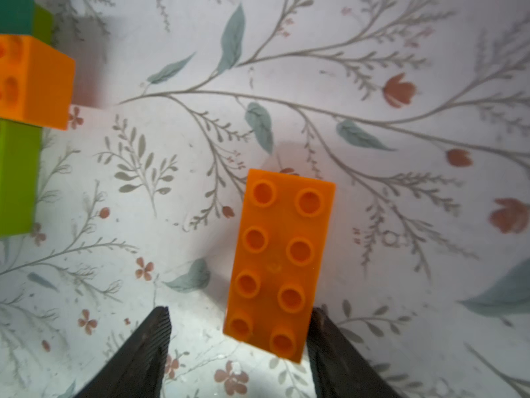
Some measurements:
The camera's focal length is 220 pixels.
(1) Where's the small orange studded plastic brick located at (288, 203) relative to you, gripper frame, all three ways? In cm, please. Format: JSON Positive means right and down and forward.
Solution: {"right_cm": 1.7, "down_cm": -5.1, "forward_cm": 0.5}
